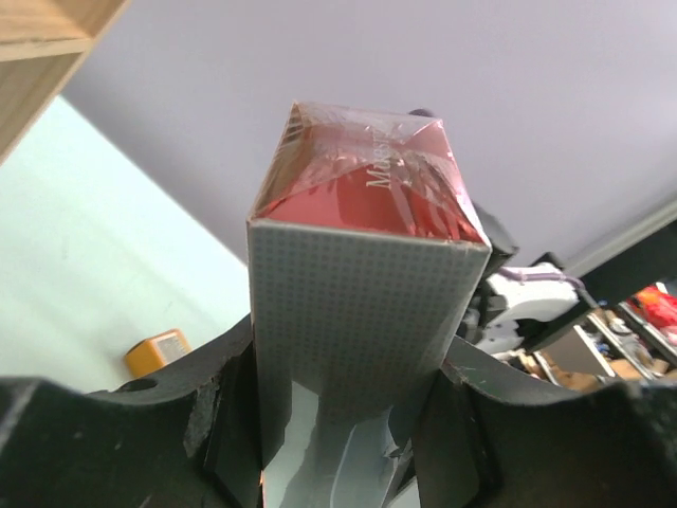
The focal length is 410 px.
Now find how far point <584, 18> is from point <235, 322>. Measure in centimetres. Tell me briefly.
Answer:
Roughly 73.5 centimetres in a straight line.
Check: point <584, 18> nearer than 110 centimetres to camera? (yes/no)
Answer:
yes
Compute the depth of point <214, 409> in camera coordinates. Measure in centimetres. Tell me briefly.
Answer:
Close to 7.6 centimetres.
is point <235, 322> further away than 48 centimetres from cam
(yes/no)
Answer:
yes
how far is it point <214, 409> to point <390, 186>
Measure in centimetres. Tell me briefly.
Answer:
Looks like 5.3 centimetres.
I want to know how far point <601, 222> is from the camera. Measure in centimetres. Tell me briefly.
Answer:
81.8 centimetres.
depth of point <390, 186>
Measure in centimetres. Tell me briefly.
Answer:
8.0 centimetres or so.
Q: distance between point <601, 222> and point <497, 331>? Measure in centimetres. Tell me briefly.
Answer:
44.4 centimetres or so.
